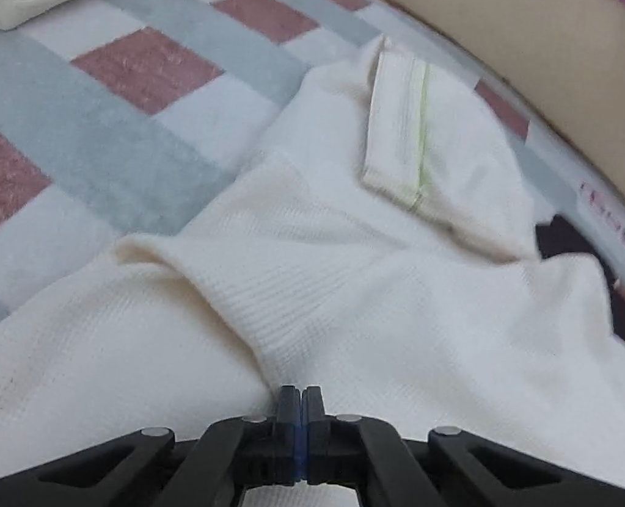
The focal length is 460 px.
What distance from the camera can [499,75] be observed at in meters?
0.47

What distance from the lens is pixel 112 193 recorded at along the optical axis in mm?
188

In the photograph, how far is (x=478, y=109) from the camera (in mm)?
297

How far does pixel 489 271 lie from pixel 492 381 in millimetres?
66

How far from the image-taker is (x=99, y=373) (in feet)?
0.44

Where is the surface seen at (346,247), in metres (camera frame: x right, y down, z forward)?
(0.014, -0.003, 0.192)

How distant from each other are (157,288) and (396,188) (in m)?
0.15

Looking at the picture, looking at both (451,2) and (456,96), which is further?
(451,2)

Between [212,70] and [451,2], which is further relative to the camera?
[451,2]

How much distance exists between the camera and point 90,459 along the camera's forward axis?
79mm

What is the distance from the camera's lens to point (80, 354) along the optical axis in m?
0.13

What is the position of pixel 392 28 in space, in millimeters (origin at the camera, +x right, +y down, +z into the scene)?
(81, -226, 412)

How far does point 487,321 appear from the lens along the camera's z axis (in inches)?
8.31

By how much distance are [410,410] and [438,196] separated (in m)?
0.12

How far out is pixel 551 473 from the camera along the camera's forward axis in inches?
2.87

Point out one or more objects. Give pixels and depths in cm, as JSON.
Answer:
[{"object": "checked blanket", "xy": [16, 116], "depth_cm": 18.6}, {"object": "sleeve cuff", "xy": [398, 121], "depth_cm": 27.6}, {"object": "cream waffle-knit garment", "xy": [352, 293], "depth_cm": 18.4}]

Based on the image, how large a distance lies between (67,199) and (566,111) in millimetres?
504

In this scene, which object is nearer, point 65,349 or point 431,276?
point 65,349
